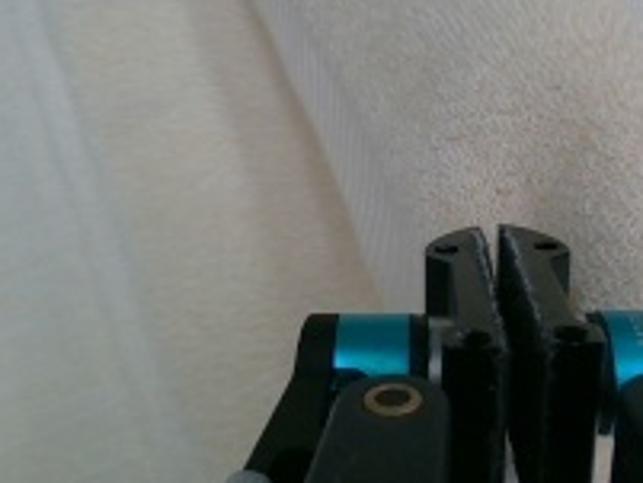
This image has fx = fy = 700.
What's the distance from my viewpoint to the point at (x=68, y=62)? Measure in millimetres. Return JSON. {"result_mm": 192}
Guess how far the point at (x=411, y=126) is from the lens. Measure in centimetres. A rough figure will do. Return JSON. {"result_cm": 17}
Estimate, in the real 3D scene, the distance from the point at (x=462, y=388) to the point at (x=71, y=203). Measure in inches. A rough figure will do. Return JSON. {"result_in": 5}
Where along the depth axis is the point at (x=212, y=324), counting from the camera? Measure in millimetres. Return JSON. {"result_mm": 159}
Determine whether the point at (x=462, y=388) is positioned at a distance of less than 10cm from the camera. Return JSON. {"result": true}
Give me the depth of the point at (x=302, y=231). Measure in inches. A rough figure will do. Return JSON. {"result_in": 7}
